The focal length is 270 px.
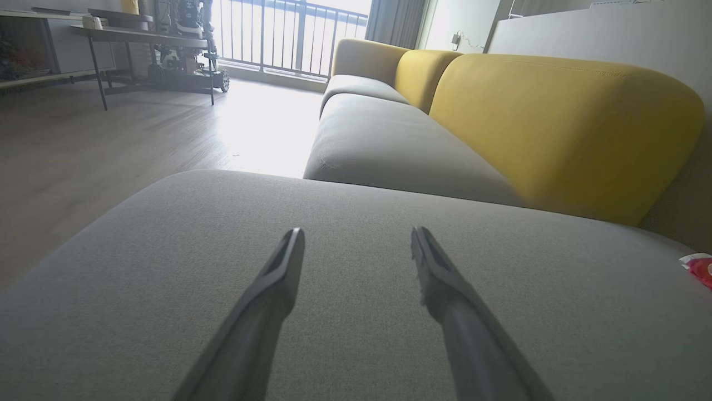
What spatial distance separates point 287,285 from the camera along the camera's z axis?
0.269 ft

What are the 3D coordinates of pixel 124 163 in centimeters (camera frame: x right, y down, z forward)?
(-97.6, -12.6, 112.7)

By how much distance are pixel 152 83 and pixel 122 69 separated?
0.23m

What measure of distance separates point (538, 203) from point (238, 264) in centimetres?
73.2

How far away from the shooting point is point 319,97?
289.1 cm

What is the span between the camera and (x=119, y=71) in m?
2.15

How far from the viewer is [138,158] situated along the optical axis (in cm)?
117.8

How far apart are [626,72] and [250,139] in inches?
62.14

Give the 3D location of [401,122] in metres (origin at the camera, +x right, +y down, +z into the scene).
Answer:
(0.174, -0.264, 1.013)

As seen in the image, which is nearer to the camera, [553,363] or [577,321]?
[553,363]

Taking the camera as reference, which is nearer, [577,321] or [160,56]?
[577,321]

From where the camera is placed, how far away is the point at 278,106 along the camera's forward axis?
7.749 ft

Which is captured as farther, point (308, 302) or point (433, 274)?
point (308, 302)

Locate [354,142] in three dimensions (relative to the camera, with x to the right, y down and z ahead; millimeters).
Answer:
(0, -136, 731)

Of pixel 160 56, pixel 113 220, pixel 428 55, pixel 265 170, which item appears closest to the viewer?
pixel 113 220

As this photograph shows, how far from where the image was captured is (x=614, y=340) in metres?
0.25

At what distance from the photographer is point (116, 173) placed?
3.451ft

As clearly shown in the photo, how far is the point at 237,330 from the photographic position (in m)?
0.06

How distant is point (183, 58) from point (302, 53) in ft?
4.59

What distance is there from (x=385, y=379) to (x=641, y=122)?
77.3 cm

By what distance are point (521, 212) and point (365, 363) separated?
0.42 meters

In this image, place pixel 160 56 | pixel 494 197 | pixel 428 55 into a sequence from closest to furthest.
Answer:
pixel 494 197
pixel 428 55
pixel 160 56

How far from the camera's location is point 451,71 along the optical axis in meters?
1.33
